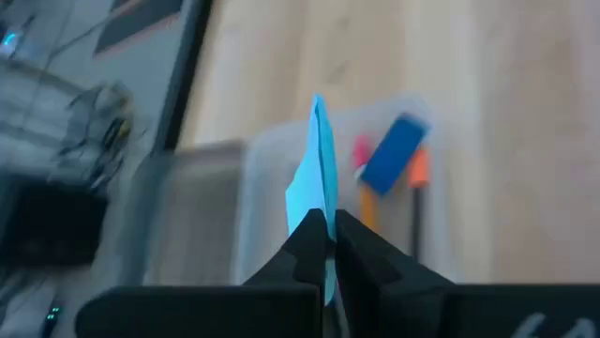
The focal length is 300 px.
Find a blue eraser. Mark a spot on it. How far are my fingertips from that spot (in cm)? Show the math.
Where the fingertips would meet: pixel (330, 225), depth: about 11.0 cm
Blue eraser: pixel (397, 148), depth: about 18.4 cm
Ahead = object depth - fingertip depth = 18.4 - 11.0 = 7.4 cm
Right of the fingertips: about 4.7 cm
Down from the fingertips: about -3.3 cm
Straight-line distance = sqrt(ahead^2 + right^2 + down^2) = sqrt(7.4^2 + 4.7^2 + (-3.3)^2) = 9.4 cm
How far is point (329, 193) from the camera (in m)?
0.107
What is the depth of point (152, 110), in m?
2.233
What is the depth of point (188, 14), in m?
0.431
